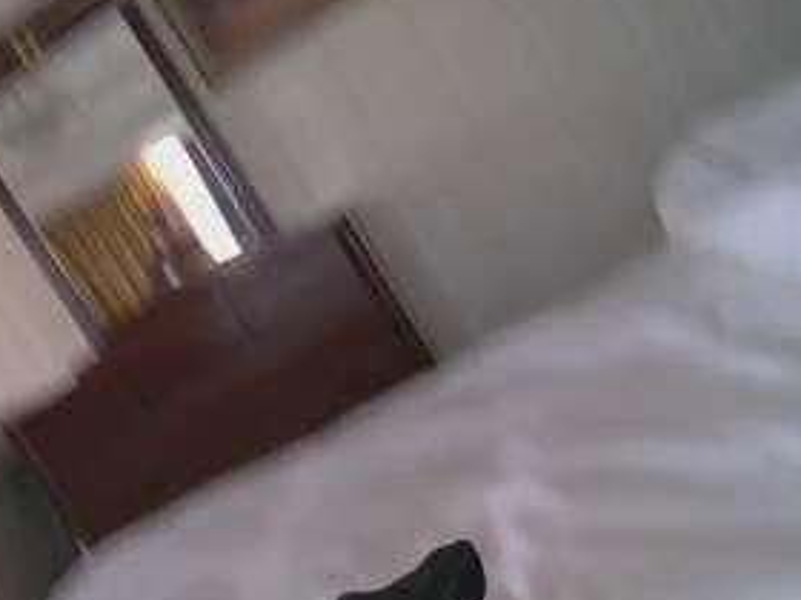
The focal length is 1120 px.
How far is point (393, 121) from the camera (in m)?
3.449
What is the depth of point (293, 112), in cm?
346.6
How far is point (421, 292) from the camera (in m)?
3.541
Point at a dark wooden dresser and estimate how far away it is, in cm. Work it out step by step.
Pixel: (296, 332)
Opposite edges: (42, 473), (385, 283)
Apparent size = √((385 − 42)² + (473 − 283)²) = 392 px
Physical size ≈ 113.9 cm
Distance = focal length × physical size ÷ apparent size = 1120 × 113.9 ÷ 392 = 325.4 cm
